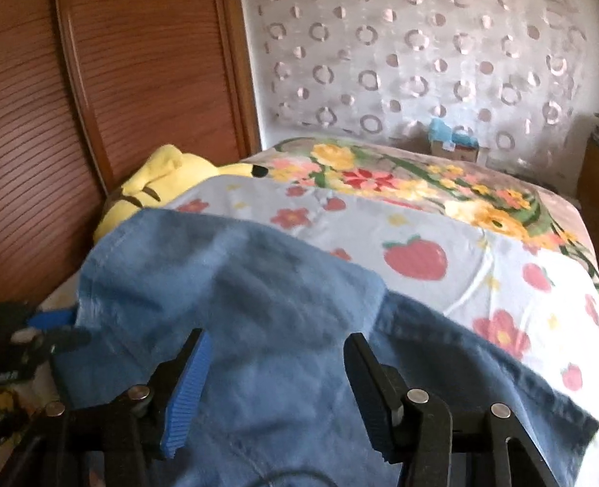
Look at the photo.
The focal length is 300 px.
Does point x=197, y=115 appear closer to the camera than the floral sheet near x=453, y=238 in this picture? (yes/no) no
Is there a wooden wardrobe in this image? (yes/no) yes
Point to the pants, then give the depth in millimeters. x=264, y=325, 221 millimeters
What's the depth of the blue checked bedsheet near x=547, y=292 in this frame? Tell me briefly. I can't tell, because I don't see any blue checked bedsheet.
